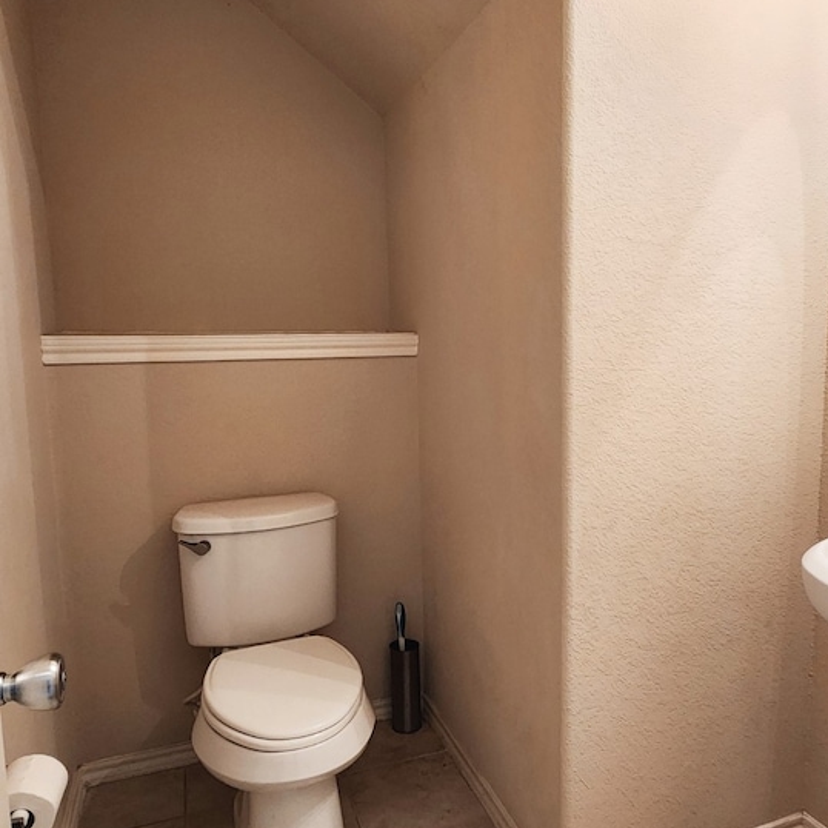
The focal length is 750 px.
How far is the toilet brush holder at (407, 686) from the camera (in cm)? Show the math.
Endpoints: (404, 639), (406, 734)
Physical size ≈ 27.9 cm
Size in the image = √((406 - 404)² + (734 - 639)²) = 95 px
Distance from the camera = focal length × physical size / size in the image = 750 × 27.9 / 95 = 220.3 cm
